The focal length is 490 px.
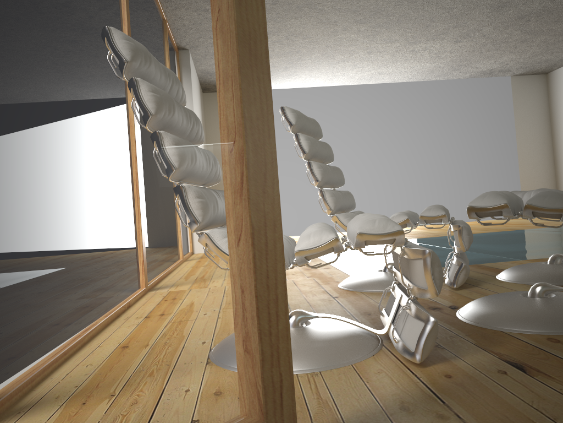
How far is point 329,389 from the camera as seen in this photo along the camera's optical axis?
115 cm

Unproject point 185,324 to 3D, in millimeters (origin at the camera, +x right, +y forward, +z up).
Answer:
(-138, 697, -182)

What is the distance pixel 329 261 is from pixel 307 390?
9.00 feet

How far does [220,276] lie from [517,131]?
28.9 ft

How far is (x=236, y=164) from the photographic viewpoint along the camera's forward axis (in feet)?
2.63

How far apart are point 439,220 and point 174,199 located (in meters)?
1.82

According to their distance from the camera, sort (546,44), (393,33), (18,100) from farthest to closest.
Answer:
(546,44) > (393,33) > (18,100)

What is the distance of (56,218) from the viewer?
0.57 metres

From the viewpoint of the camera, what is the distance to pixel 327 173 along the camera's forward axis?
254 centimetres

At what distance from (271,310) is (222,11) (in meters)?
0.50

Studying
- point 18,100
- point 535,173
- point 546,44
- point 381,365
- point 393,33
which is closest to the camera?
point 18,100

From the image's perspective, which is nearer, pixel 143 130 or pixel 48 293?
pixel 48 293

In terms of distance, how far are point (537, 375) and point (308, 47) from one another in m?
5.49

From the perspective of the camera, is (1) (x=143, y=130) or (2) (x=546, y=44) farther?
(2) (x=546, y=44)

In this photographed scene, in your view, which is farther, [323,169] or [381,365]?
[323,169]

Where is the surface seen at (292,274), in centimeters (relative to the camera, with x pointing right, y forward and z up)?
(7, 328, -52)

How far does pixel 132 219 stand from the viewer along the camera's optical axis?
64 cm

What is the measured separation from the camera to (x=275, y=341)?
0.82m

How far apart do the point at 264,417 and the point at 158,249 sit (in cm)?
34

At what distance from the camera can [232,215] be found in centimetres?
79

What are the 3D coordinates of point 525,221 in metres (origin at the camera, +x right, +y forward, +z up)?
(3.64, 7.27, -0.36)

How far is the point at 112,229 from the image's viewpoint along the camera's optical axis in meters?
0.62

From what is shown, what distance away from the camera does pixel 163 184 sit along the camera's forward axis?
0.69m
